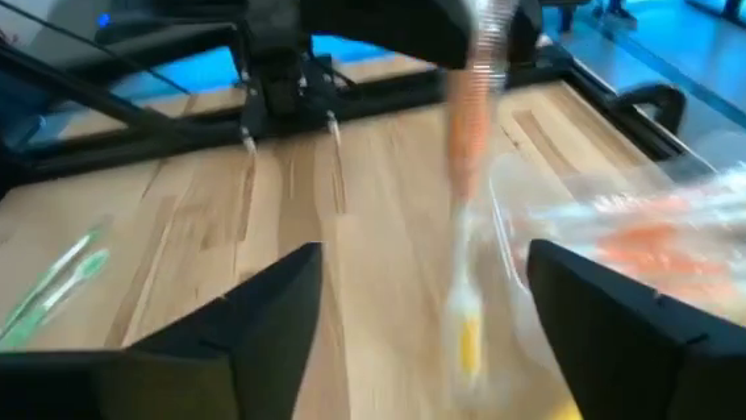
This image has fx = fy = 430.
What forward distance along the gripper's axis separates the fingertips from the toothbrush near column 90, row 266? 10.0 inches
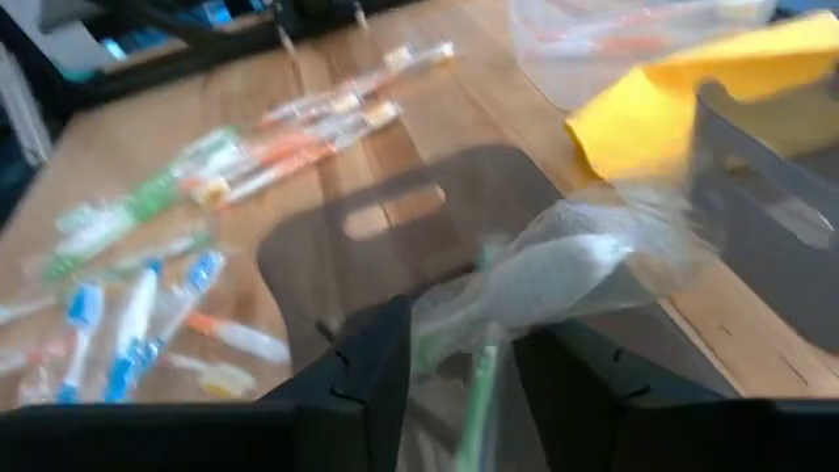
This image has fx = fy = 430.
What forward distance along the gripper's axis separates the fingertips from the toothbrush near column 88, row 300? 5.3 inches
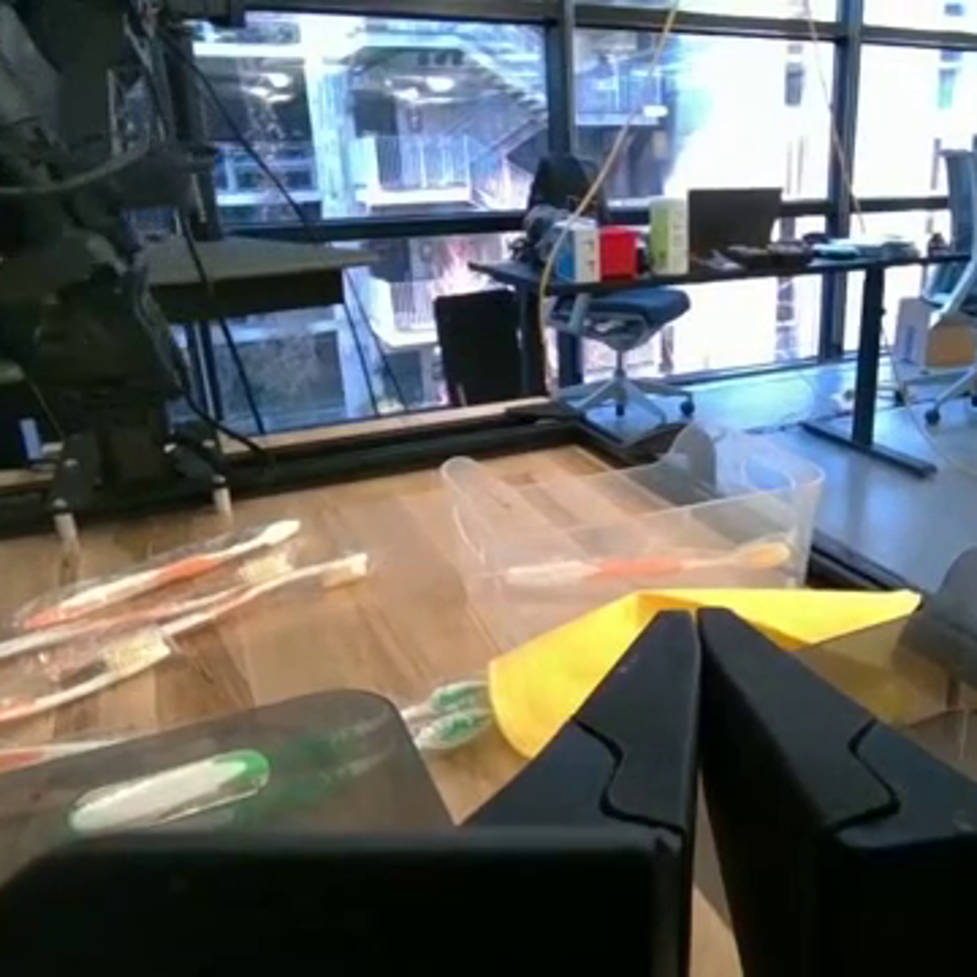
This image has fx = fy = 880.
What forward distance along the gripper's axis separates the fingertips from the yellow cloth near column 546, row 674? 9.4 inches
